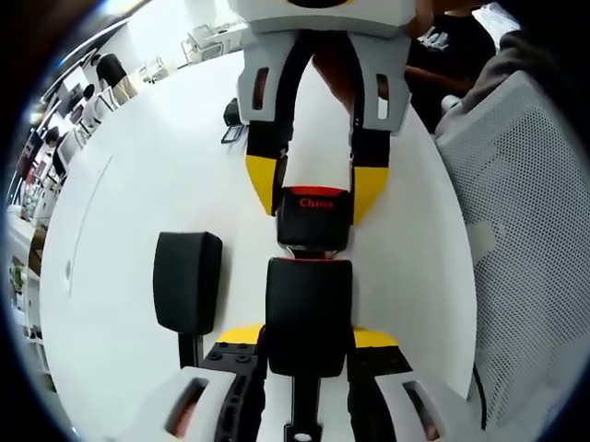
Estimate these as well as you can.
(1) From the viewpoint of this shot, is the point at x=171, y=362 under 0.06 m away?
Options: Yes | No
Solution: No
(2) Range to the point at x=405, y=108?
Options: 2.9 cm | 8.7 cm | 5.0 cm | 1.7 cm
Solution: 8.7 cm
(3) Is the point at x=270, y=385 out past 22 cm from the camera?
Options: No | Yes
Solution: No
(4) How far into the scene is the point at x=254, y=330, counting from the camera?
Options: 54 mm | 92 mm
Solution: 92 mm
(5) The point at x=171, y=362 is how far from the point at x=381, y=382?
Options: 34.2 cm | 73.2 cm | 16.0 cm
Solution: 16.0 cm
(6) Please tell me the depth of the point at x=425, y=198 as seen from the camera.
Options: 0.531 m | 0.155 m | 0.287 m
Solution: 0.155 m
